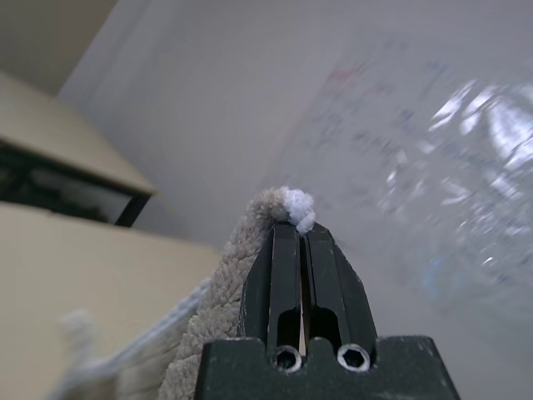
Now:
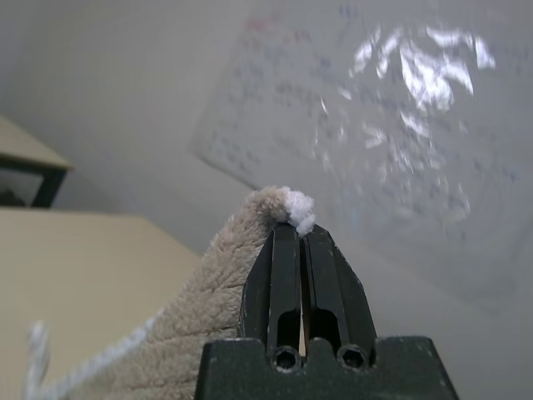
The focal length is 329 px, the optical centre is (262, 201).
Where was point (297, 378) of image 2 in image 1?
on the gripper
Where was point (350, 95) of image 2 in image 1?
[430, 149]
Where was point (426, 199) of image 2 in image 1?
[514, 267]
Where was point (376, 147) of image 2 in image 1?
[456, 205]
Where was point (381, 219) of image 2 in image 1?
[457, 282]
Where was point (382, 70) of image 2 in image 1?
[469, 126]
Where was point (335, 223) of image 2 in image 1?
[404, 279]
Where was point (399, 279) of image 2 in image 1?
[476, 353]
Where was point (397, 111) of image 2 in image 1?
[483, 169]
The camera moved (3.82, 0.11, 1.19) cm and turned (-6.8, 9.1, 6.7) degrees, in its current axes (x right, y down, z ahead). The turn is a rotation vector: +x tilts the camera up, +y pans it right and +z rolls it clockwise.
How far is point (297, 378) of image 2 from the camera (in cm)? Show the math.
Match in image 1: it moves with the camera, so can't triangulate
Depth by eye ≈ 6.0 cm
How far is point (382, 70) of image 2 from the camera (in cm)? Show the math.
Match in image 1: (469, 126)
Lens distortion: small
With the camera's turn undone = (469, 126) rotated by (6.8, -9.1, -6.7) degrees = (397, 71)
Disparity in x = 397 − 382 = 15 px
Pixels from centre = 397 − 262 = 135 px
Depth = (focal length × move right − pixels from centre × move ahead) / disparity = (329 × 3.82 − 135 × 1.19) / 15 = (1256.78 − 160.65) / 15 = 1096.13 / 15 = 73.1 cm
